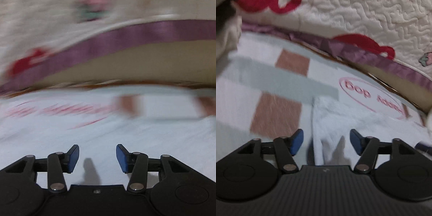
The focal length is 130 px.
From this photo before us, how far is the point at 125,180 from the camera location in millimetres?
155

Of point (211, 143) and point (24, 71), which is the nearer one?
point (211, 143)

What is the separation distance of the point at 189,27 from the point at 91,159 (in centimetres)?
31.1

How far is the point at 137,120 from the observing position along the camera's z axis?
0.774 feet

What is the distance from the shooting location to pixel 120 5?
20.9cm

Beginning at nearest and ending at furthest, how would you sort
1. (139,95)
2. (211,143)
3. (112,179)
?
(112,179), (211,143), (139,95)

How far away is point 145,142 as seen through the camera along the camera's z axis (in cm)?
20.2

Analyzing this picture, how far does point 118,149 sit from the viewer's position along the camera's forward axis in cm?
12.4

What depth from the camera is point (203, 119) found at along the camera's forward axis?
8.74 inches

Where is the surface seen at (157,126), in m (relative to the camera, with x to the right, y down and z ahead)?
(0.087, 0.032, 0.221)

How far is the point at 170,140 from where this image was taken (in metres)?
0.199

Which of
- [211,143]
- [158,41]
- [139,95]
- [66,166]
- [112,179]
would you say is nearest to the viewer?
[66,166]

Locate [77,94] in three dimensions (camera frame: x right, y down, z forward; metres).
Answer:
(-0.070, -0.031, 0.306)

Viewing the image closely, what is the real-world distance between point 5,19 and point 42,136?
0.326 m

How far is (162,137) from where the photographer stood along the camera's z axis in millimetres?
204

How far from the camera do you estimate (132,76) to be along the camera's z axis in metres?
0.325

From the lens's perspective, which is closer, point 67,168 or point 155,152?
point 67,168

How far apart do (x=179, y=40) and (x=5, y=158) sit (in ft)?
1.354

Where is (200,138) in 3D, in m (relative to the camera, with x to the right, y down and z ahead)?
(0.165, 0.050, 0.193)

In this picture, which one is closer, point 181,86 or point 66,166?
point 66,166

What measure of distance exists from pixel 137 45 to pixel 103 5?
0.110 meters

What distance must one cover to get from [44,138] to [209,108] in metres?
0.349

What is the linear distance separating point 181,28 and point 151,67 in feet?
0.402
